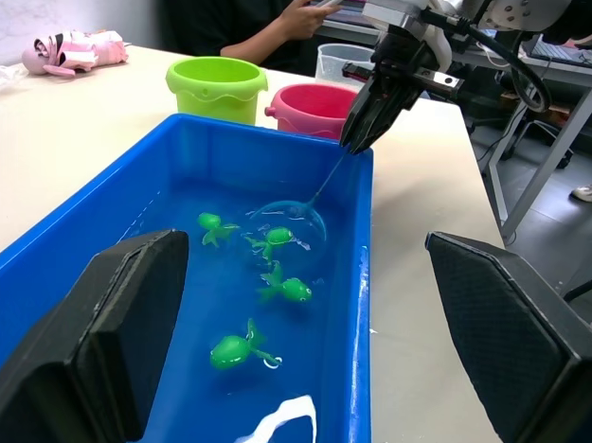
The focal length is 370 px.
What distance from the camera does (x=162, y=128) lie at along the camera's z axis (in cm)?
31.6

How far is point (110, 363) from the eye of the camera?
57 millimetres

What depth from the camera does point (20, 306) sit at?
0.20 m

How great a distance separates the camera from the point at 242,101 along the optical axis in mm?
402

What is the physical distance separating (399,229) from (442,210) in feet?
0.24

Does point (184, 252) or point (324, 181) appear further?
point (324, 181)

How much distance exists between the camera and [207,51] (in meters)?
0.96

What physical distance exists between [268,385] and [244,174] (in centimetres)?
20.1

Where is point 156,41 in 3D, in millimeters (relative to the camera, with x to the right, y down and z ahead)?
(-354, -458, 937)

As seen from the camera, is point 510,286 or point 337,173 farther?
point 337,173

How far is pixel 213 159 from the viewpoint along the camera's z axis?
35.1 centimetres

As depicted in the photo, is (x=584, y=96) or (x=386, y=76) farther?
(x=584, y=96)

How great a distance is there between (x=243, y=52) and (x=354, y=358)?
0.94 meters

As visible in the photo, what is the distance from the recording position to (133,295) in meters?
0.06

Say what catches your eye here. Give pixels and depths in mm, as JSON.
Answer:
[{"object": "person", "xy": [271, 24], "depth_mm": 925}]

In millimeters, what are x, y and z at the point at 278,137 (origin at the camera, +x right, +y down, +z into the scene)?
(-16, -73, 325)

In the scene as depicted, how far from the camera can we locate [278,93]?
1.282 feet

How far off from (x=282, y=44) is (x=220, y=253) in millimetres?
852
